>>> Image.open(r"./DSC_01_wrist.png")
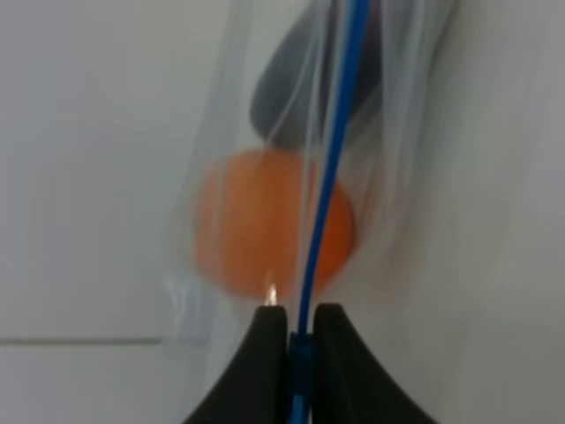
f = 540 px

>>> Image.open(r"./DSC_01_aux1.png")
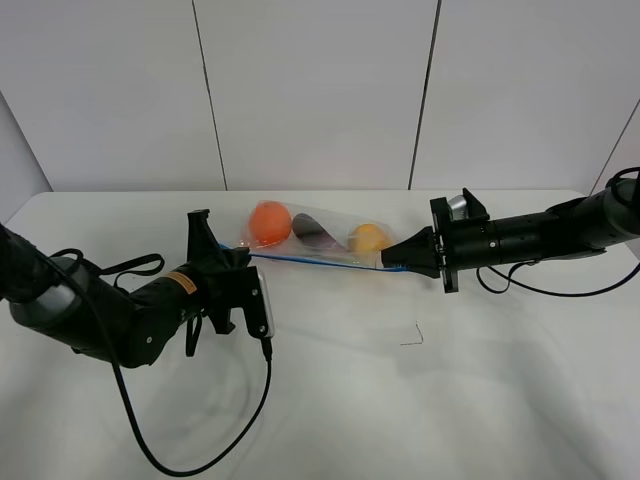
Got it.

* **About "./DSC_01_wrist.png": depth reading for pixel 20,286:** 38 cm
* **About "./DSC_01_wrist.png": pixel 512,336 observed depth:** 19 cm
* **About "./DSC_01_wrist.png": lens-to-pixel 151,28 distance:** 37 cm
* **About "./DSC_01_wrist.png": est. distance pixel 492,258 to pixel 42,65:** 32 cm
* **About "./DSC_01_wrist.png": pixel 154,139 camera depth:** 37 cm
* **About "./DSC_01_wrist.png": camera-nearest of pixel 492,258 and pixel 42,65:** pixel 492,258
